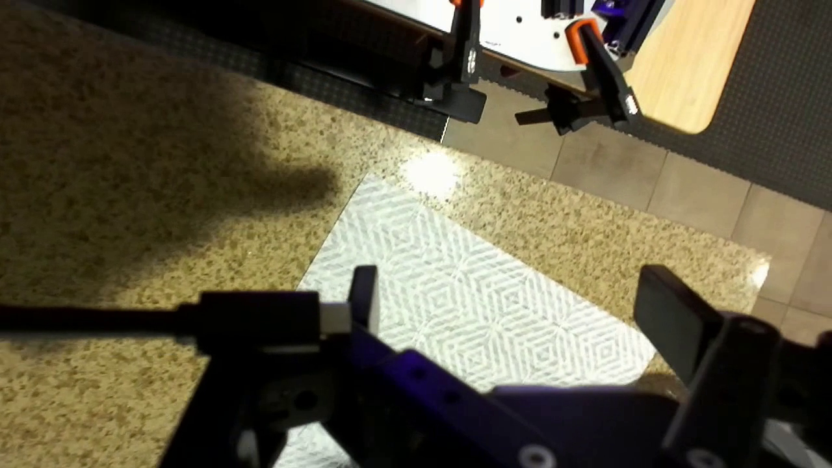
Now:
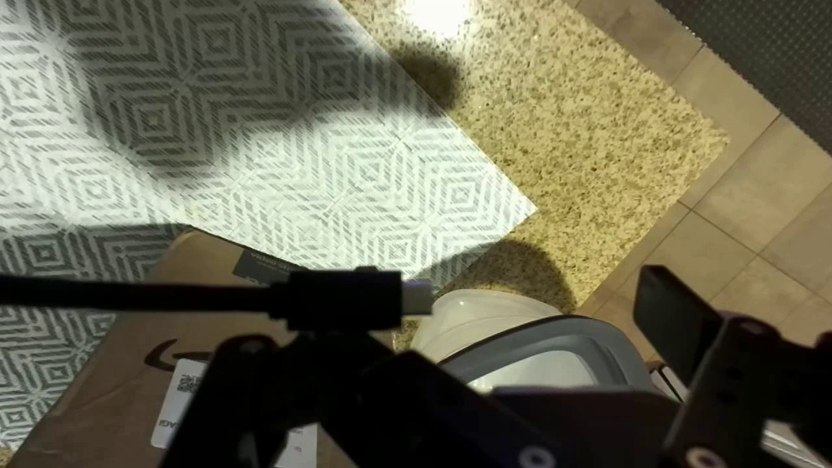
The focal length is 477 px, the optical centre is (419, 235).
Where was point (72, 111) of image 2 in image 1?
hidden
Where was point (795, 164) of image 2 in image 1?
[783, 218]
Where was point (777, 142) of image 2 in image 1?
[762, 209]
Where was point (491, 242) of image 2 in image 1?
[635, 379]
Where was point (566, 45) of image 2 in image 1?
[648, 235]
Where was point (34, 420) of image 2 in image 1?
out of view
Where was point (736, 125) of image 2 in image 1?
[720, 202]
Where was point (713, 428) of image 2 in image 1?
on the gripper
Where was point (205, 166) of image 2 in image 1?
hidden
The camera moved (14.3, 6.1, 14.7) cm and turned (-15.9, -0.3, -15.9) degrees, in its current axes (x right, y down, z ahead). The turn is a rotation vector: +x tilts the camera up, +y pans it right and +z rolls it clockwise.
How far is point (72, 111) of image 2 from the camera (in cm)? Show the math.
Match in image 1: hidden, so can't triangulate
Depth by eye ≈ 29.7 cm
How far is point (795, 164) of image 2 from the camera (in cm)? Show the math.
Match in image 1: (783, 218)
Lens distortion: small
Without the rotation = (783, 218) rotated by (15.9, 0.3, 15.9) degrees = (803, 188)
Disparity in y = 188 - 164 = 24 px
Pixels from centre = 188 - 235 = -47 px
Depth = (focal length · move down - pixels from centre · move ahead) / disparity = (477 · 6.1 - (-47) · 14.7) / 24 = (2909.7 - (-690.9)) / 24 = 3600.6 / 24 = 150.0 cm
